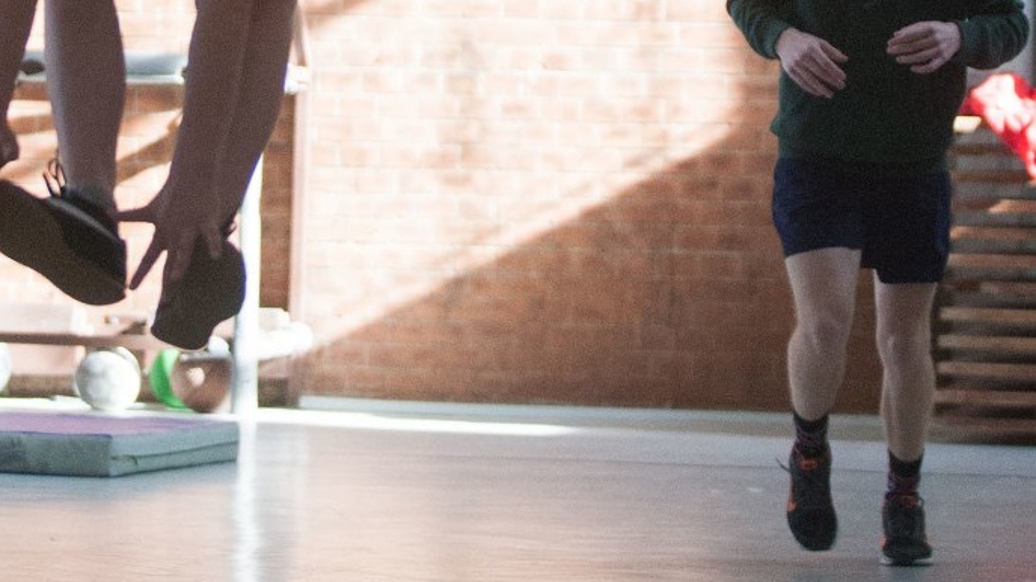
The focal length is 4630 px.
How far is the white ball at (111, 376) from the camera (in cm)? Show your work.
Edge pixels: (108, 348), (108, 414)
Real size: about 21.4 cm
Size in the image = 414 - 348 = 66 px
Depth = focal length * real size / size in the image = 4630 * 21.4 / 66 = 1501.2 cm
